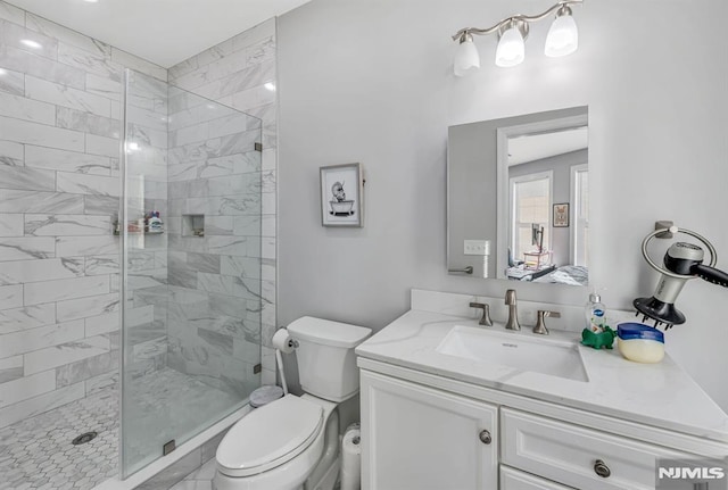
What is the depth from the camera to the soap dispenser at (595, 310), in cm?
108.9
